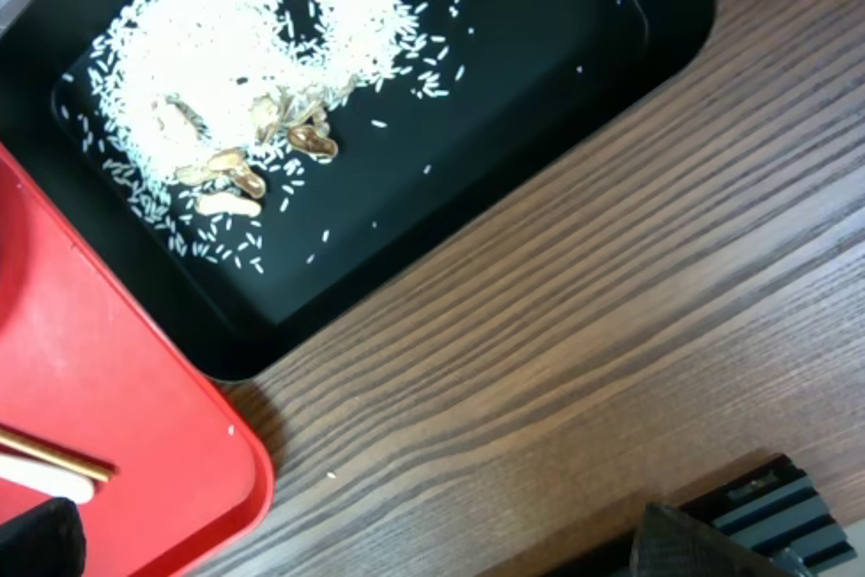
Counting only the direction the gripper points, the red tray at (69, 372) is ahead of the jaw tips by 0.220 m.
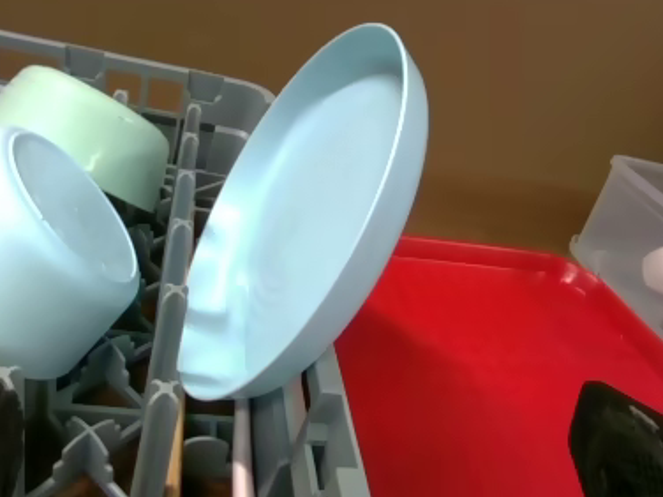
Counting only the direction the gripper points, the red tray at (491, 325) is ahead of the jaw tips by 0.281 m.
